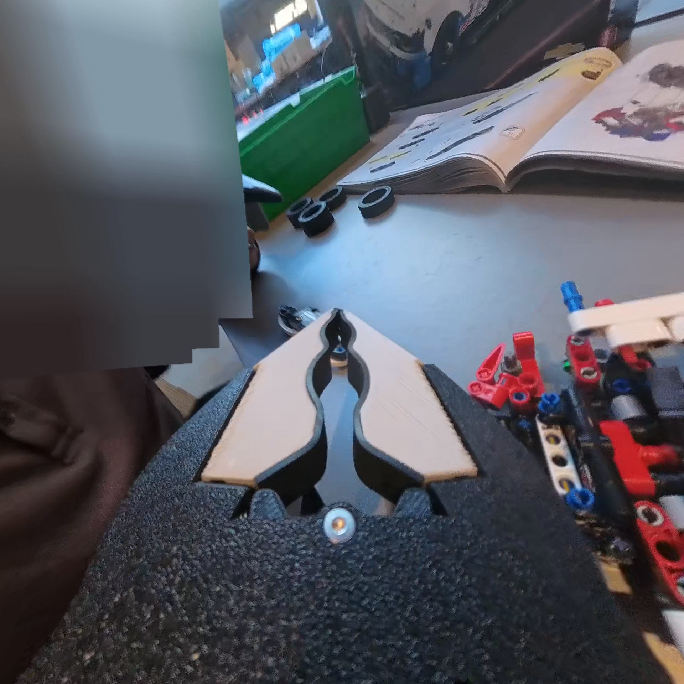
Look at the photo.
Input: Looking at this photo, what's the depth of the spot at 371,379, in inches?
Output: The depth is 3.6 in.
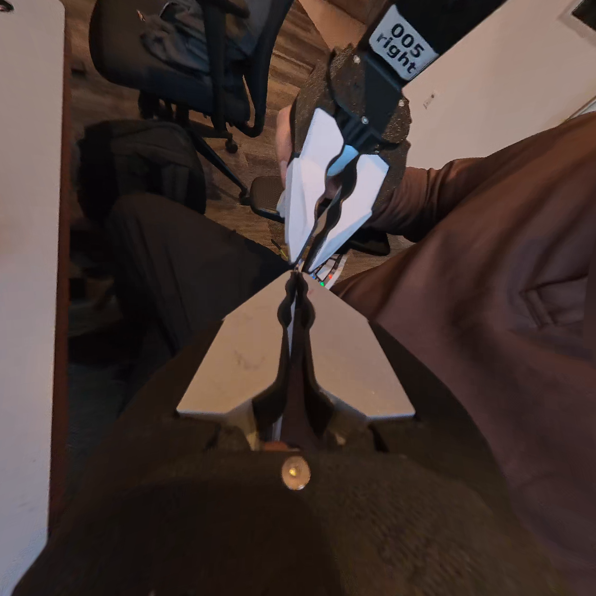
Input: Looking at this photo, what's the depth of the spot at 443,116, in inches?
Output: The depth is 82.8 in.
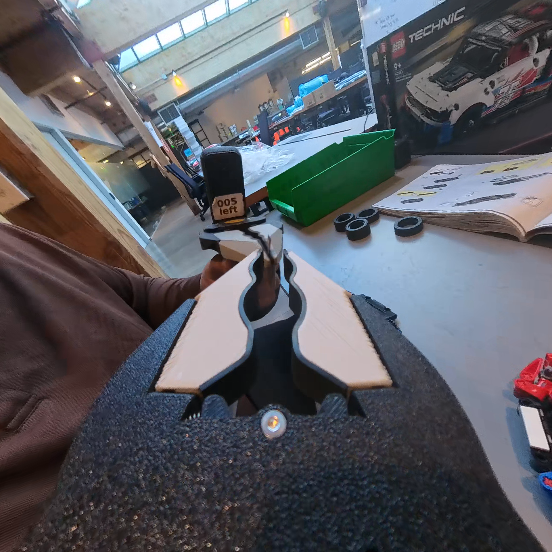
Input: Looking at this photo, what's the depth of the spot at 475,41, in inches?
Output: The depth is 15.7 in.
